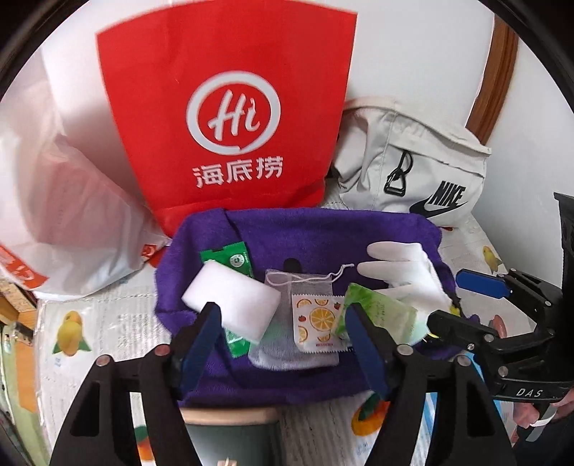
> Tell me the distance between the camera and pixel (135,353). Give it in cm.
18.2 cm
> Range to pixel (179,393), in cm?
6.0 cm
> Which of pixel (307,62) and pixel (371,189) is at the front, depth-wise?
pixel (307,62)
> Pixel (163,177): more than 10 cm from the lens or not?
yes
> Is the gap between the camera and pixel (164,136) smaller than 7 cm?
no
> Estimate the camera's range to pixel (467,236). Give it in cm.
34.0 cm
